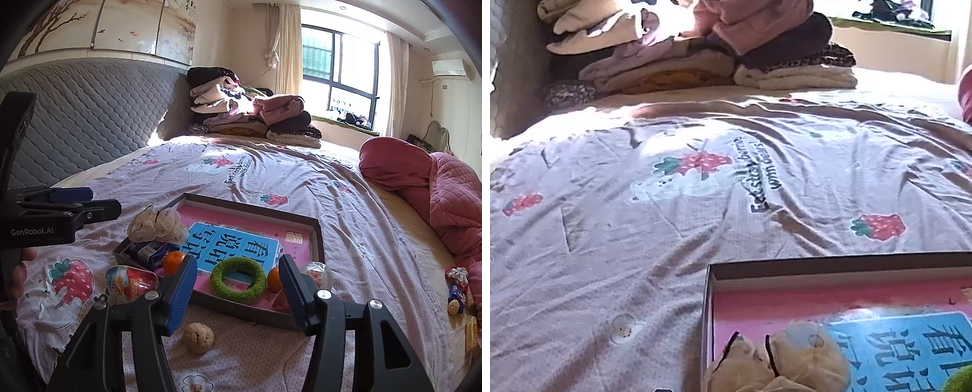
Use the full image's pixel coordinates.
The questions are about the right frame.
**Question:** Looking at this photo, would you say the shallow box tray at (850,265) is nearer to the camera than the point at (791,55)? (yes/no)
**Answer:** Yes.

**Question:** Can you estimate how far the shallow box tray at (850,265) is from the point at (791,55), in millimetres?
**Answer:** Around 967 millimetres.

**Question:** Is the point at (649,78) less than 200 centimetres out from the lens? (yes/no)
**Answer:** Yes.

